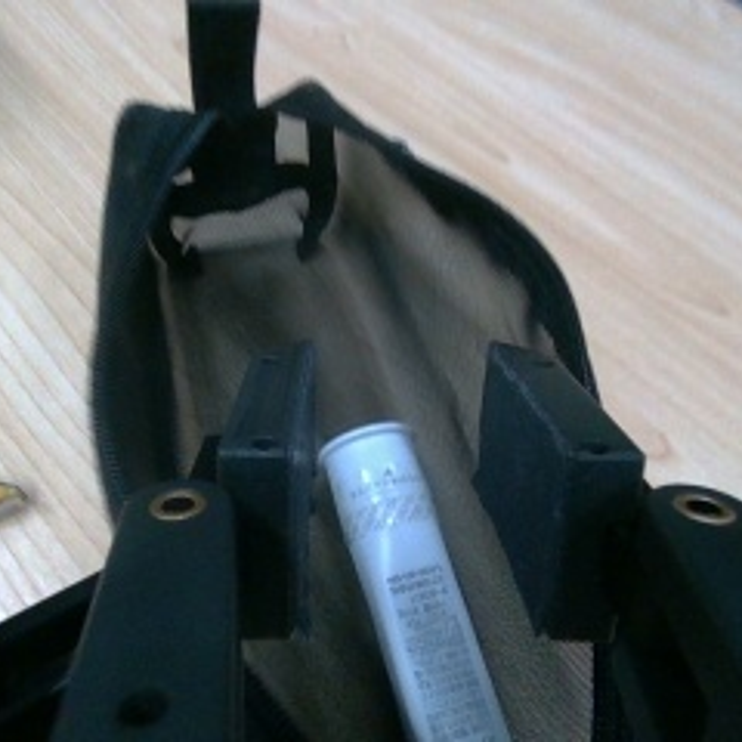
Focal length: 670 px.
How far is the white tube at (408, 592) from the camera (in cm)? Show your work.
Physical size ≈ 2.0 cm
Endpoints: (370, 605), (455, 577)
Size in pixels = √((455 − 370)² + (605 − 577)²) = 89 px
Depth = focal length × physical size ÷ size in pixels = 670 × 2.0 ÷ 89 = 15.1 cm
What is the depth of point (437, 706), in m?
0.14
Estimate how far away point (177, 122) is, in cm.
16.2
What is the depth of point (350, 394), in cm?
20.2
